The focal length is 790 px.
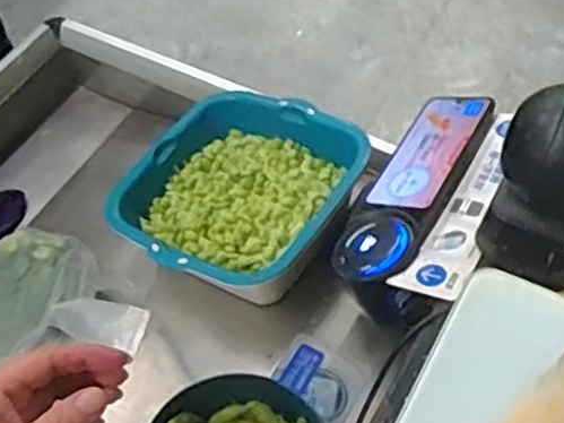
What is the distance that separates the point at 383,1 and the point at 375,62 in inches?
13.23

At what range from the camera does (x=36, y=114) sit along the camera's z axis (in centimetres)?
105.5

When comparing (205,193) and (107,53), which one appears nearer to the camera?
(205,193)

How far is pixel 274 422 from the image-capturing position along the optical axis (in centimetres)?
68.3

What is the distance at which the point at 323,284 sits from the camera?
809 mm

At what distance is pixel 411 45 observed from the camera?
2287 millimetres

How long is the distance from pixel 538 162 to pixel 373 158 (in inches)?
9.92

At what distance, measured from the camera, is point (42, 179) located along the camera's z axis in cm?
101.0

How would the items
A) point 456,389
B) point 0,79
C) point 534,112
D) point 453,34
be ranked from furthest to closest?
point 453,34 > point 0,79 > point 534,112 > point 456,389

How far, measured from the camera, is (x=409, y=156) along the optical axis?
0.778 meters

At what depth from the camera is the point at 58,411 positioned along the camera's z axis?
1.400ft

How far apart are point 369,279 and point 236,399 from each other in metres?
0.157

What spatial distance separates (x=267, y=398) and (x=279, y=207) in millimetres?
208

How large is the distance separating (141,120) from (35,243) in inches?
12.04

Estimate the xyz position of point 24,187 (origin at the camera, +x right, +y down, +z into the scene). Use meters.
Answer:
(-0.326, -0.031, 0.997)

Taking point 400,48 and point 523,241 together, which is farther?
point 400,48

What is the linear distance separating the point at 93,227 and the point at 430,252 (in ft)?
1.566

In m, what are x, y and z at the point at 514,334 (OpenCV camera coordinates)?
(0.155, 0.082, 0.522)

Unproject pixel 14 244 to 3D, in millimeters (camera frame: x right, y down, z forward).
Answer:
(-274, 34, 806)

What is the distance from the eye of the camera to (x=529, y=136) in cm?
58.7

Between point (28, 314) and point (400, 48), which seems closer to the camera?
point (28, 314)

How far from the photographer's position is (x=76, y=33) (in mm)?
1066

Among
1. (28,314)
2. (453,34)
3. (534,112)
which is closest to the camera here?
(534,112)
